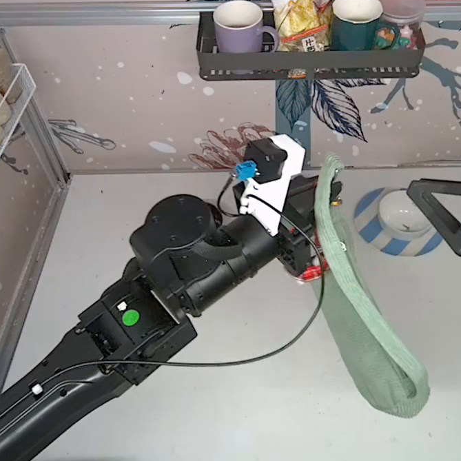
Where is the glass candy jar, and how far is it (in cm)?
(404, 6), 85.9 cm
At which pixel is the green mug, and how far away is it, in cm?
(357, 23), 80.6 cm
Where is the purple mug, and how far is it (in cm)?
(239, 27), 81.9 cm
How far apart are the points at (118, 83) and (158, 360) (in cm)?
80.4
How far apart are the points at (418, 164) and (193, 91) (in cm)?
58.9
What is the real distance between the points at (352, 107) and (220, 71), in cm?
39.5
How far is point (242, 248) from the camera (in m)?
0.487
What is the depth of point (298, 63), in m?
0.882
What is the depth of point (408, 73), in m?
0.905
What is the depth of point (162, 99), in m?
1.139
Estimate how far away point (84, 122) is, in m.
1.175
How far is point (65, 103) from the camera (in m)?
1.126
